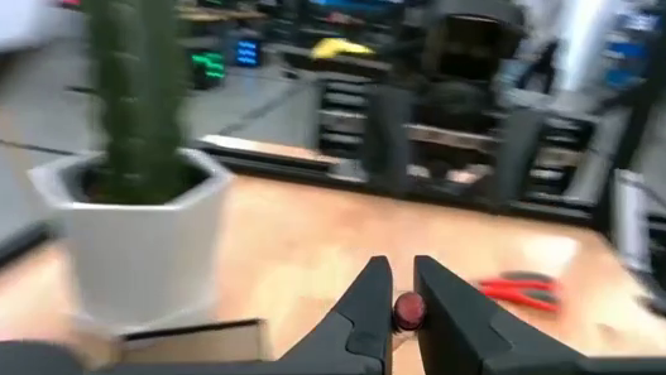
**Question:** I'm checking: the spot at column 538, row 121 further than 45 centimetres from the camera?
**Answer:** No

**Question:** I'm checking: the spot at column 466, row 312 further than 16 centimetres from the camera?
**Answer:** No

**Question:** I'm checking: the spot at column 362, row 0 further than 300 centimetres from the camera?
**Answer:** No

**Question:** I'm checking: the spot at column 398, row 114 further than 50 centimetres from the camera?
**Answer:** No

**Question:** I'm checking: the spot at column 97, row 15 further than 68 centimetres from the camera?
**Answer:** No

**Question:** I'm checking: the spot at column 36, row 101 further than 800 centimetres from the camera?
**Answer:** No

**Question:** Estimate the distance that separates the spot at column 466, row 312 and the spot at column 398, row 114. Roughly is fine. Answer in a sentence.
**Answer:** Measured in 3D, the distance from the spot at column 466, row 312 to the spot at column 398, row 114 is 18 centimetres.

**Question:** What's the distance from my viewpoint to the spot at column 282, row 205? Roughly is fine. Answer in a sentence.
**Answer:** The range from the camera to the spot at column 282, row 205 is 63 centimetres.

